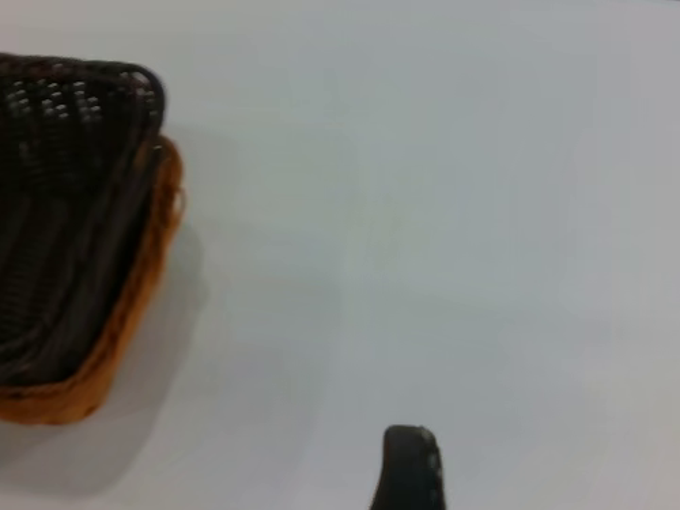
Now determine: point (378, 457) or point (404, 155), which is farther from the camera?
Point (404, 155) is more distant.
Now determine: point (561, 501) or point (188, 154), which is farther from the camera?
Point (188, 154) is more distant.
Can you tell how far point (257, 435) is from the camera? Report lengths in cm.
It's about 49.7 cm away.
Depth of point (454, 412) from the viewer? Report lengths in cm.
Maybe 51.1 cm.
How far away from the viewer does point (68, 435) sit? Report lengths in cm.
49.2 cm or so.
Give me the direct distance from point (188, 154) to point (378, 457). Report lengths in cm.
That's roughly 27.0 cm.
